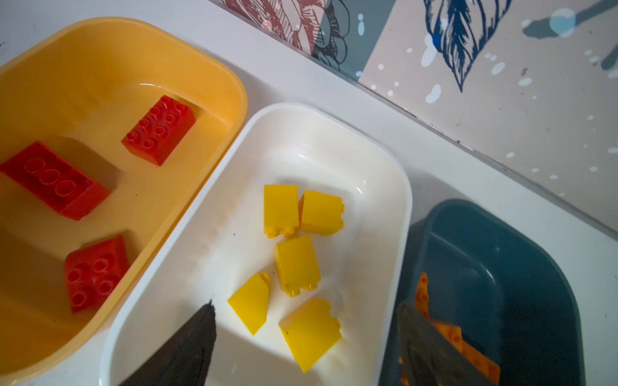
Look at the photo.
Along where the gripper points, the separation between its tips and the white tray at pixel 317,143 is seventeen centimetres.
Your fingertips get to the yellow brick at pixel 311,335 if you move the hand zero centimetres to the right, eight centimetres down and four centimetres forward.
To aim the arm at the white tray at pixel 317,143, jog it one centimetre to the right and three centimetres up.
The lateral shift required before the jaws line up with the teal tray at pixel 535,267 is twenty-three centimetres to the right.
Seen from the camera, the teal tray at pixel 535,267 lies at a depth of twenty-two centimetres.
